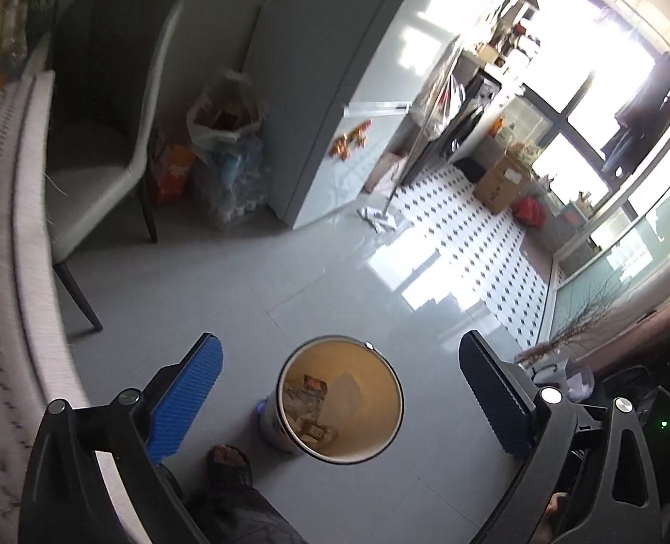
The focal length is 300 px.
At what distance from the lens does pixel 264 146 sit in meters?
1.03

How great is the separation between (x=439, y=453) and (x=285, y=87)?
138.1 centimetres

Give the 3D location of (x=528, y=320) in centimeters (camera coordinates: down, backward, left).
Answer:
(31.8, -154.5, -118.4)

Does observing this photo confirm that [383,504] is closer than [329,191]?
Yes

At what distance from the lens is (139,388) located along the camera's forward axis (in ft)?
2.16

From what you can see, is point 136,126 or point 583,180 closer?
point 136,126

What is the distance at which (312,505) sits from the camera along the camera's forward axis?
26.04 inches

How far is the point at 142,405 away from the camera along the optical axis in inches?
2.65

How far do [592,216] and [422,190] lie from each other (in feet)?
5.70

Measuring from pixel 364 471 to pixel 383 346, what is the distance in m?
0.47

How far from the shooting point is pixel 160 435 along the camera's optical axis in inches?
2.59

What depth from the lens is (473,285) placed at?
4.902 ft

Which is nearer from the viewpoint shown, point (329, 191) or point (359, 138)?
point (359, 138)

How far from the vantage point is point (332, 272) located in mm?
1167

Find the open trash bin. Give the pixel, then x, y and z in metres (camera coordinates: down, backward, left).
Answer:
(390,377), at (0.204, -0.542, -0.105)

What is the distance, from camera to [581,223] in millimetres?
1974

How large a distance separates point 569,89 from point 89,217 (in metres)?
3.16

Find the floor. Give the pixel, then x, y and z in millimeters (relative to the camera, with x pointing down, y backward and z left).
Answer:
[339, 280], at (34, -1159, -18)

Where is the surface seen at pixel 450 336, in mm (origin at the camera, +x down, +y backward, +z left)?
(290, -1229, -508)
